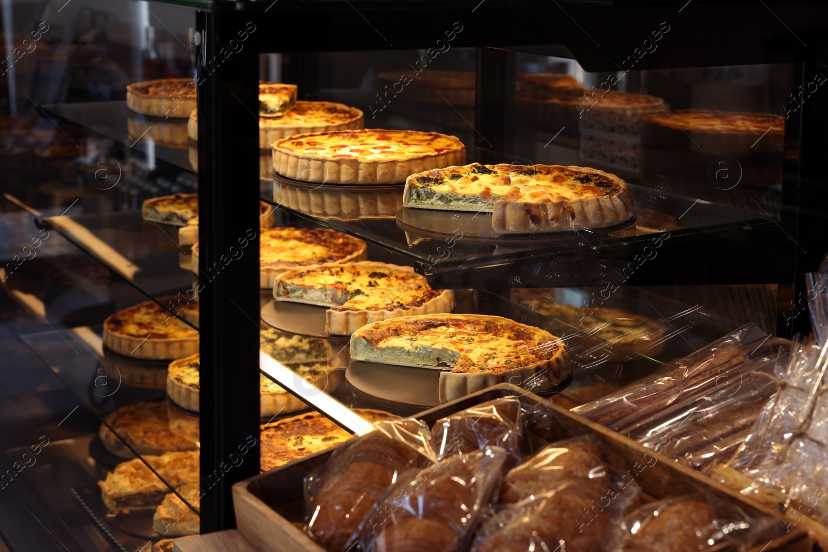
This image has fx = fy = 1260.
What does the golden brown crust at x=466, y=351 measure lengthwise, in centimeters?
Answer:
28.0 centimeters
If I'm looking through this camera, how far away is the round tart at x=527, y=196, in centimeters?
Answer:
151.9 centimeters
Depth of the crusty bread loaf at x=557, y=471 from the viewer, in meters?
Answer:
1.133 meters
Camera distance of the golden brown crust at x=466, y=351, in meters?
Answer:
1.610 meters
